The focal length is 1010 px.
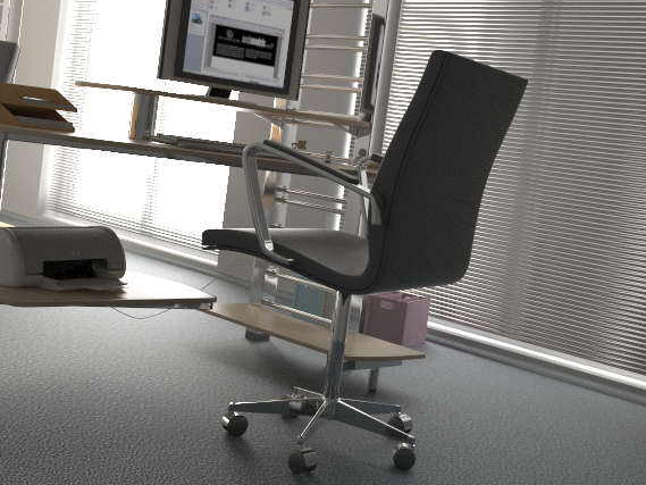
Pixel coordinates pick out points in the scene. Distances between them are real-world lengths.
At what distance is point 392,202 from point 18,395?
4.03 feet

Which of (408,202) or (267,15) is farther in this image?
(267,15)

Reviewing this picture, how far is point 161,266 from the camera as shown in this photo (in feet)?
18.7

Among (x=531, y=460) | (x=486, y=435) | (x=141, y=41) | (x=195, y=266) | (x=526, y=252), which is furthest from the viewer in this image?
(x=141, y=41)

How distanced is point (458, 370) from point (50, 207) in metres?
4.04

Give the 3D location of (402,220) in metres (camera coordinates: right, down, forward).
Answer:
(0.19, -0.05, 2.39)

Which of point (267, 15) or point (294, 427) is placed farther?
point (267, 15)

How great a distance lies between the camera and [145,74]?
6.21m

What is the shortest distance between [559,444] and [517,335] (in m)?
1.23

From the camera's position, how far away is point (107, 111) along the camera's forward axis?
652 cm

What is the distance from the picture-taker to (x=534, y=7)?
13.6 ft

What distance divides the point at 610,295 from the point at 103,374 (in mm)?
1917

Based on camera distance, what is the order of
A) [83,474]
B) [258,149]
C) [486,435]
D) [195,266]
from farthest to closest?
[195,266]
[486,435]
[258,149]
[83,474]

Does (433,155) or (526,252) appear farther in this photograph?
(526,252)

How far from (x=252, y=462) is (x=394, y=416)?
528 mm

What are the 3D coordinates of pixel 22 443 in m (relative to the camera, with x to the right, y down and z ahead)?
(-0.71, 0.47, 2.47)

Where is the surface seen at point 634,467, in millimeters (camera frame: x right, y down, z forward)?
(888, 644, 2830)

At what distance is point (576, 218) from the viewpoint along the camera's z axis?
3.97m

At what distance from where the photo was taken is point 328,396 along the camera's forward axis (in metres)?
2.71

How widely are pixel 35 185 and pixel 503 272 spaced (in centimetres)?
390

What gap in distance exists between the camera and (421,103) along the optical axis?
2.30 meters

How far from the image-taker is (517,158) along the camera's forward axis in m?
4.19

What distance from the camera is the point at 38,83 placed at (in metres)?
7.04
